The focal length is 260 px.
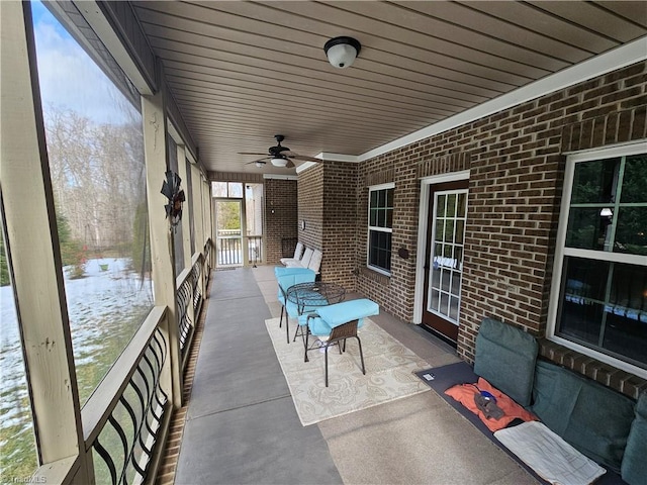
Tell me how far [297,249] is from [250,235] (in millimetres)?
2263

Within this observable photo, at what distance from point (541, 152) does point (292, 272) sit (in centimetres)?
309

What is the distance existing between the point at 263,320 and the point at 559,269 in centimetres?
348

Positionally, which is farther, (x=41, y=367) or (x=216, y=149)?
(x=216, y=149)

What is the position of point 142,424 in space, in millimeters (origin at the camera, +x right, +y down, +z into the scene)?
(-1086, 1092, 1576)

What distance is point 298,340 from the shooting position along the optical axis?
335cm

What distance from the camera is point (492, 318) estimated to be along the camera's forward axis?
8.44ft

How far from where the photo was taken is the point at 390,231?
170 inches

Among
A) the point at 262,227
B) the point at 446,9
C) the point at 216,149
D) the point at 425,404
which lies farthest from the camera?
the point at 262,227

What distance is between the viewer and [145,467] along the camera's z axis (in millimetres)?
1664

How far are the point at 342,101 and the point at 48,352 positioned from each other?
8.75 feet

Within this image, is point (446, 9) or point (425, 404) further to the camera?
point (425, 404)

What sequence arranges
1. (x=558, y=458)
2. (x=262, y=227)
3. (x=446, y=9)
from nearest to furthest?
(x=446, y=9) → (x=558, y=458) → (x=262, y=227)

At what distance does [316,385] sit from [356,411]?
46 centimetres

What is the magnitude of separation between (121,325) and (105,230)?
0.57 m

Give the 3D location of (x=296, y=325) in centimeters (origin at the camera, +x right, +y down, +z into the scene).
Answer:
(-38, 119, 375)

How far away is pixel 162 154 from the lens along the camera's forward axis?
6.39 ft

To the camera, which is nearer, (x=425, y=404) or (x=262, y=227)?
(x=425, y=404)

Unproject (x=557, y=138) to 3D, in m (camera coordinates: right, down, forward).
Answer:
(1.81, -0.80, 2.04)

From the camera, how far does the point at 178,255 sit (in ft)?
10.5

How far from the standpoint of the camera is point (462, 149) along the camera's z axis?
2.88 metres

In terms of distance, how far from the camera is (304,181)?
6160 mm

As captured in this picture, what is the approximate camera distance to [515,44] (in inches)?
65.7
